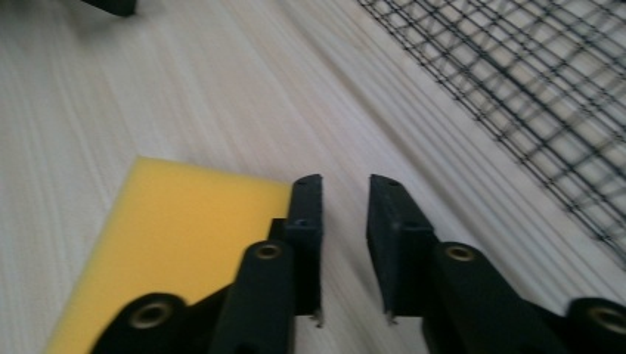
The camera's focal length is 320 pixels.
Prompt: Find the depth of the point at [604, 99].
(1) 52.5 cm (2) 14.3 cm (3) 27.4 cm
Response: (2) 14.3 cm

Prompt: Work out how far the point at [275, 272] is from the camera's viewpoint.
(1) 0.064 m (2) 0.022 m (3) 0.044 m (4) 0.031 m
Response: (1) 0.064 m

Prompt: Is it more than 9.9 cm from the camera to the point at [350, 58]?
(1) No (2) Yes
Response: (2) Yes

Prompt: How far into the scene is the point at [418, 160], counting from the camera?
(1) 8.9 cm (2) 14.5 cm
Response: (2) 14.5 cm

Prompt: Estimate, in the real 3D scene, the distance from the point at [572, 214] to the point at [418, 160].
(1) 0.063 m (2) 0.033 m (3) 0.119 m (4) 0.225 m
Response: (1) 0.063 m

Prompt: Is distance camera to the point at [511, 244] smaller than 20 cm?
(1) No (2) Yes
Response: (2) Yes

